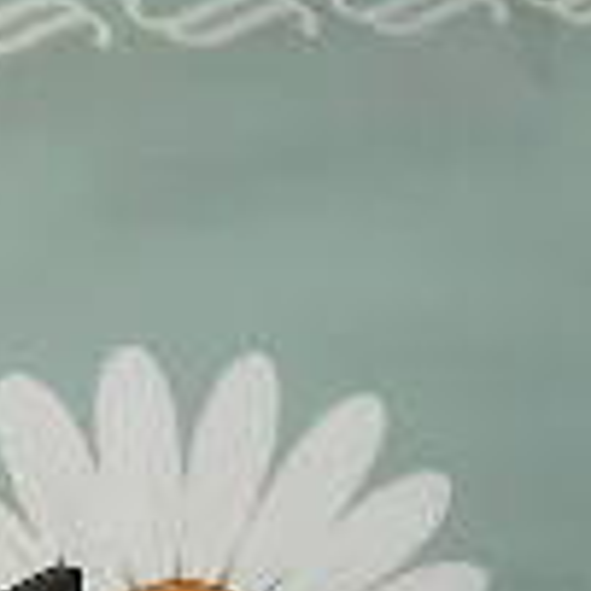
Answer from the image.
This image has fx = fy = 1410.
What is the true 3D distance from the spot at pixel (529, 14) to the spot at pixel (231, 441)?
Answer: 9.3 cm
What distance separates the spot at pixel (73, 482) from the camera?
Answer: 24.0 cm
Can you tell how far the spot at pixel (529, 14) is from the camera?
Answer: 25.5 cm
Can you tell how far the spot at pixel (418, 49) is from the camera?
Answer: 25.0 cm
Given 16 cm, is the spot at pixel (231, 441) nearer the camera than that?
Answer: no
The spot at pixel (20, 506): less than 14 cm from camera?
Answer: no
Need depth of the spot at pixel (43, 476) from the camera.
Answer: 23.9 cm
What is the distance between the camera and the spot at pixel (78, 96)?
Answer: 23.7 cm
